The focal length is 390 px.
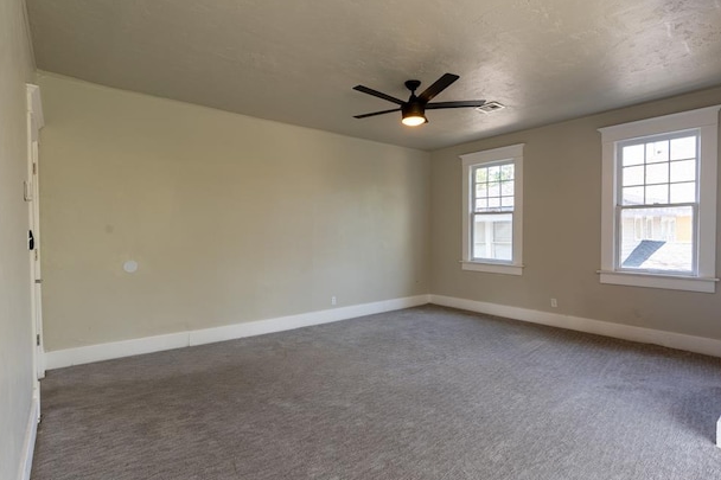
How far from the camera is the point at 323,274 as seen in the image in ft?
17.9

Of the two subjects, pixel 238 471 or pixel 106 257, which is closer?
pixel 238 471

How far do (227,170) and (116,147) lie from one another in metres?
1.11

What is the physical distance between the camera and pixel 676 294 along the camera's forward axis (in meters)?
4.20

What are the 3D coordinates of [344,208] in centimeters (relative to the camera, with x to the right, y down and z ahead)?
(-24, -47, 570)

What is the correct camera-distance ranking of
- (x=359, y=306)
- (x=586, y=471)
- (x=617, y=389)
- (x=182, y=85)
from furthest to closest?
(x=359, y=306) > (x=182, y=85) > (x=617, y=389) > (x=586, y=471)

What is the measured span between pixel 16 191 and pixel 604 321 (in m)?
5.63

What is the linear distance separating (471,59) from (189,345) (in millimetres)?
3999

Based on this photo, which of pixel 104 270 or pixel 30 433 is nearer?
pixel 30 433

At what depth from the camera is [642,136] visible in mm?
4390

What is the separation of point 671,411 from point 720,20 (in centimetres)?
270

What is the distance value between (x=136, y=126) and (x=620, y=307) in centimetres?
576

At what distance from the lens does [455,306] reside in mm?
6407

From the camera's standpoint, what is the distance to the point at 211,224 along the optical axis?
447 centimetres

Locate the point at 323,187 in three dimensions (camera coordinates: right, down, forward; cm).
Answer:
(-52, -73, 545)

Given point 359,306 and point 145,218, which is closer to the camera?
point 145,218

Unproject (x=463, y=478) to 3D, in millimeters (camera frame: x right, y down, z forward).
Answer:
(528, 1229, 2014)

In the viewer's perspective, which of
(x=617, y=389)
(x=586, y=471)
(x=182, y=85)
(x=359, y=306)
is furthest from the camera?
(x=359, y=306)

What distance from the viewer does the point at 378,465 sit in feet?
6.97

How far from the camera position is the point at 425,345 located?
4327 millimetres

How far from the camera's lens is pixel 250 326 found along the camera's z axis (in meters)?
4.75

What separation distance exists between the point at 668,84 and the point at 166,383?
213 inches

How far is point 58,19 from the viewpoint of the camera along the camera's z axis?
2647mm
